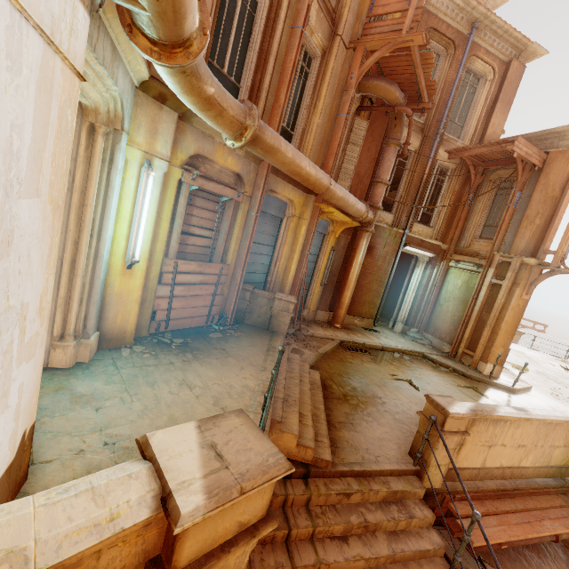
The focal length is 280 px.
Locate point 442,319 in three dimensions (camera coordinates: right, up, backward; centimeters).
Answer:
(712, -158, -1283)

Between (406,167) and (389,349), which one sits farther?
(406,167)

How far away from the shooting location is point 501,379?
10797 mm

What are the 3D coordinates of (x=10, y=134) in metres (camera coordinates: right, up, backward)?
(-1.29, 0.70, -1.33)

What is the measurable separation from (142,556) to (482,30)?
17.0 meters

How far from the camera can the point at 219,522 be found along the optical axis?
1.52m

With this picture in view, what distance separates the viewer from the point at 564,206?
9773mm

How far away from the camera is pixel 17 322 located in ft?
5.68

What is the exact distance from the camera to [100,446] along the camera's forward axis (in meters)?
2.87

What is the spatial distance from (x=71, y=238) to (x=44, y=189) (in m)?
2.22

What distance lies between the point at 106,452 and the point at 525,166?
14.5 m

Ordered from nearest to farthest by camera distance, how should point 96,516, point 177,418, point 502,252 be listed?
point 96,516, point 177,418, point 502,252

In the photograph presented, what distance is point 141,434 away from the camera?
3156 millimetres

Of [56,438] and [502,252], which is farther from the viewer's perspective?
[502,252]

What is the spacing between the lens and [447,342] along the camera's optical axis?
40.7 feet

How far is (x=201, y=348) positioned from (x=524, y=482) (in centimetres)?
706

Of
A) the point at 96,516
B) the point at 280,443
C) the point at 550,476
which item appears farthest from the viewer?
the point at 550,476

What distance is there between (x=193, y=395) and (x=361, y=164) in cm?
1007

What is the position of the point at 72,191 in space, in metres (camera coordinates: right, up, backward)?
(-2.57, 1.13, -3.45)

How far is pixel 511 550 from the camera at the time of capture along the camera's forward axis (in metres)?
5.83

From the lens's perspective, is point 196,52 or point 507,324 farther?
point 507,324

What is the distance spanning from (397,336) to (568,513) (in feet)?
25.0

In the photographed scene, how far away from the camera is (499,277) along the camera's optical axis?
10852 mm
